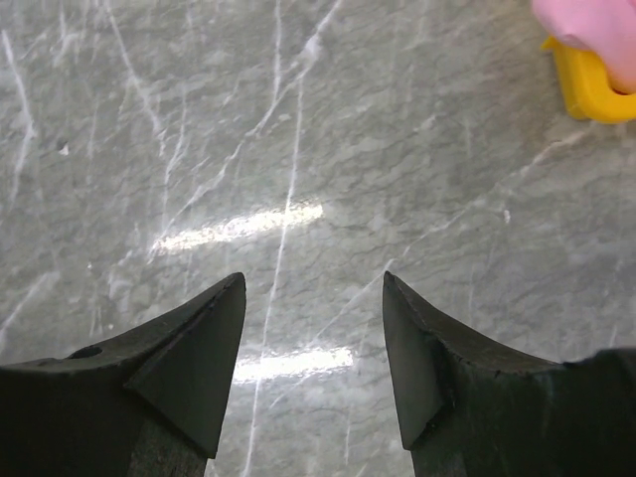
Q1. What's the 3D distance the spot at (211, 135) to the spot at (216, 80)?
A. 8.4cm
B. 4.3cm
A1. B

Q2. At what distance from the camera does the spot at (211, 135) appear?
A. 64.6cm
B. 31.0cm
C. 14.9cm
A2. B

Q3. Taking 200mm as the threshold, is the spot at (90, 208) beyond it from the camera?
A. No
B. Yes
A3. B

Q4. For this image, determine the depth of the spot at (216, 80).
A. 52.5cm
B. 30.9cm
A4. B

